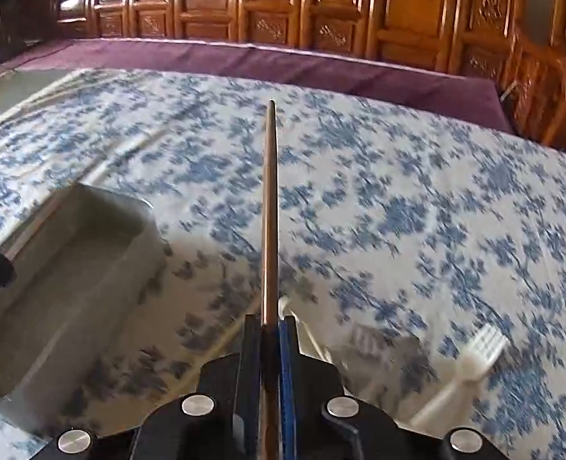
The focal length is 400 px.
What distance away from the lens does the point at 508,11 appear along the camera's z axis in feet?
3.030

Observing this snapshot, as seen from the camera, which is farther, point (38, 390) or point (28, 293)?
point (28, 293)

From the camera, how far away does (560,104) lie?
1.861ft

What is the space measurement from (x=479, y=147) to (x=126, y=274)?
500mm

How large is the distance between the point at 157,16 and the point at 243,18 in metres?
0.367

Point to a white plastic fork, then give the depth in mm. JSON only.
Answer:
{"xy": [467, 370], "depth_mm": 268}

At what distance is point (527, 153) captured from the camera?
525mm

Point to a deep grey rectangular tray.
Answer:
(118, 261)

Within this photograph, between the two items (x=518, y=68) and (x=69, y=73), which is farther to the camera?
(x=518, y=68)

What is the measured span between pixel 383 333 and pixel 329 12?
3.699ft

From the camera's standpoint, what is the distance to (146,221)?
329 mm

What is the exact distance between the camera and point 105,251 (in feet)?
1.138

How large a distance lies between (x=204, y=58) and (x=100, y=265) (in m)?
0.929

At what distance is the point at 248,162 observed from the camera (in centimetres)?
46.5

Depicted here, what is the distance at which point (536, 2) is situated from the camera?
2.958 ft

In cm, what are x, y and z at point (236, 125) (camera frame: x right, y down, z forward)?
(-6.5, -14.5, 53.5)

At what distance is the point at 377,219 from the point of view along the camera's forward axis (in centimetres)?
39.6

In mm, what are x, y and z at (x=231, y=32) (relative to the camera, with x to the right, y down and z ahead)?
(-174, -689, 1249)

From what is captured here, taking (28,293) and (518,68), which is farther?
(518,68)
